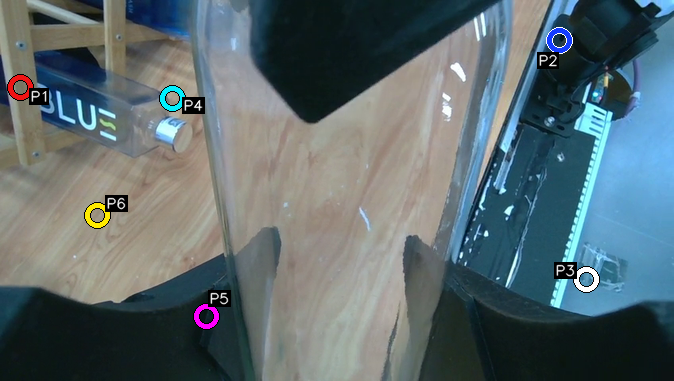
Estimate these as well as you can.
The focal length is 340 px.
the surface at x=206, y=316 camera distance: 0.070 m.
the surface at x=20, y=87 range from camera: 0.299 m.
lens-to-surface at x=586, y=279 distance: 0.409 m.
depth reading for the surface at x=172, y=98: 0.454 m.
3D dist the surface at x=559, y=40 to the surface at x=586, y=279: 0.343 m.
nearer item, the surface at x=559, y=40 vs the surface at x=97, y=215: The surface at x=97, y=215.
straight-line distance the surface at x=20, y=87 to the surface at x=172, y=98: 0.168 m.
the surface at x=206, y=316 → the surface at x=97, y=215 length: 0.429 m.
